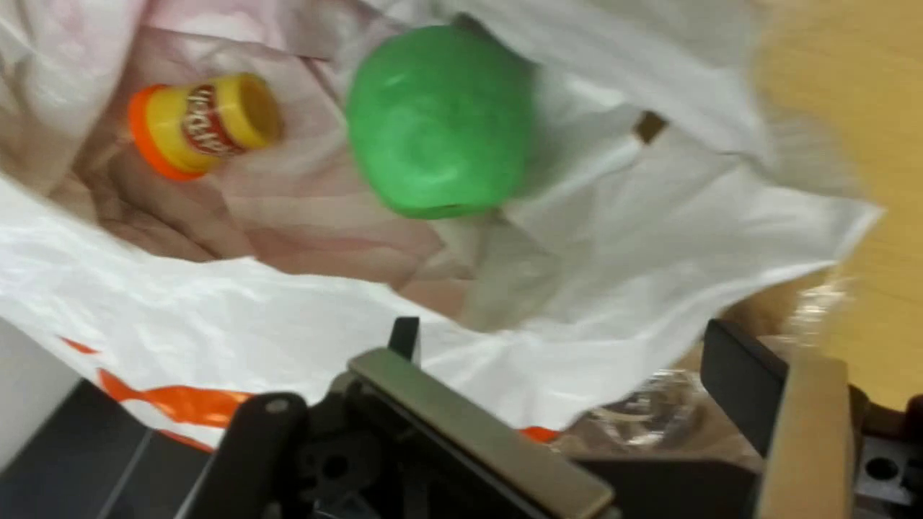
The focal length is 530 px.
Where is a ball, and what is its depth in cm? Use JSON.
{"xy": [440, 122], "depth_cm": 19.3}
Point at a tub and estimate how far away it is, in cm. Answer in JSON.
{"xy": [206, 127], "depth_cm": 25.5}
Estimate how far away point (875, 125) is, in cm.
23.6
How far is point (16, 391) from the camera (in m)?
0.311
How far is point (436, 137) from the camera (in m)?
0.194
